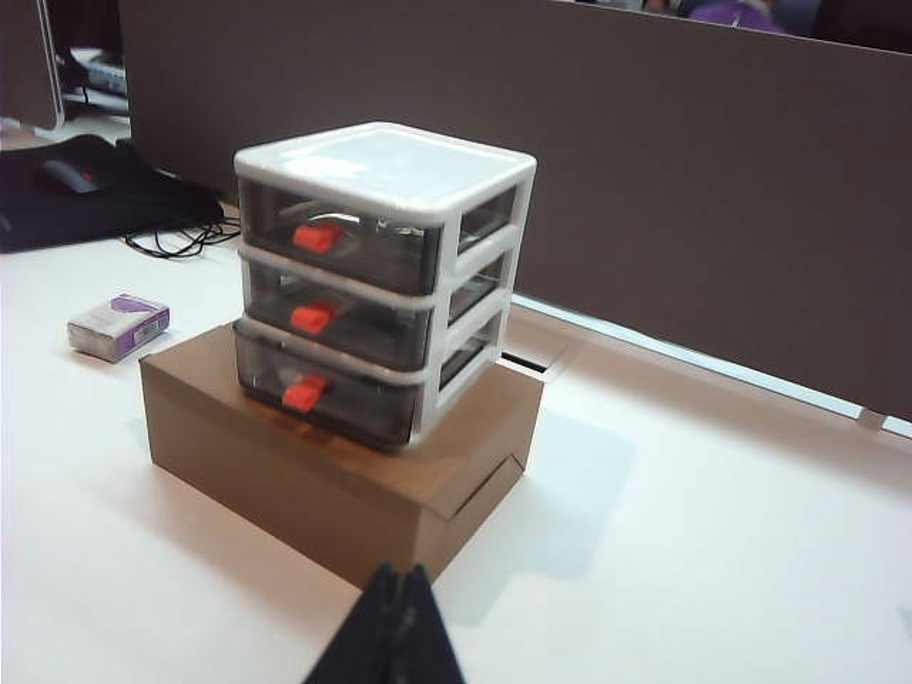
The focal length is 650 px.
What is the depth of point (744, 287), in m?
0.675
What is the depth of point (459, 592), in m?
0.425
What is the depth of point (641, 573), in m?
0.461
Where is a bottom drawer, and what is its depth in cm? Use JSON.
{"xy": [372, 412], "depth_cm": 38.4}
